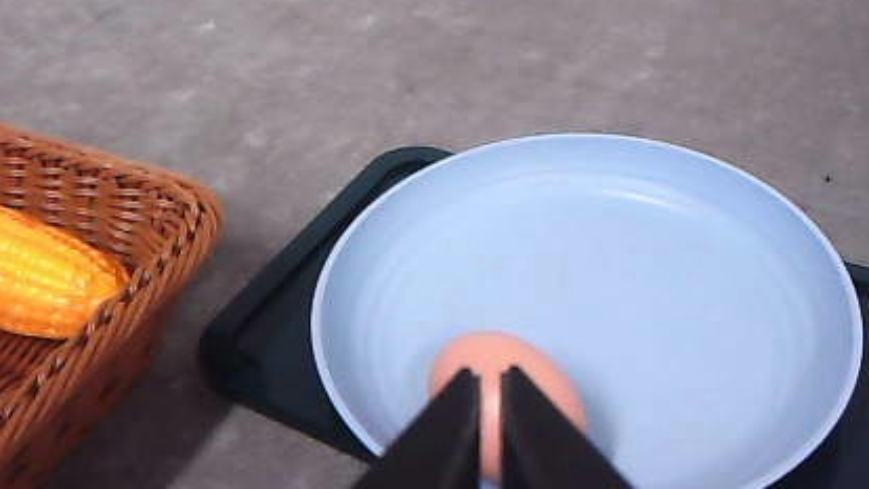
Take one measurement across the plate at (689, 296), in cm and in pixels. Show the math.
True size ≈ 19.8 cm
Edge pixels: (330, 256), (856, 373)
Apparent size = √((856 - 330)² + (373 - 256)²) = 539 px
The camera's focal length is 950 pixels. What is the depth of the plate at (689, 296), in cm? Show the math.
Distance from the camera = focal length × true size / apparent size = 950 × 19.8 / 539 = 34.9 cm
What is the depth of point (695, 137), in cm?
48.7
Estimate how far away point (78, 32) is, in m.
0.612
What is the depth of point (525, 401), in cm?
11.1
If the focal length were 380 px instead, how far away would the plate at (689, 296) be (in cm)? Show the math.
Distance from the camera = focal length × true size / apparent size = 380 × 19.8 / 539 = 14.0 cm
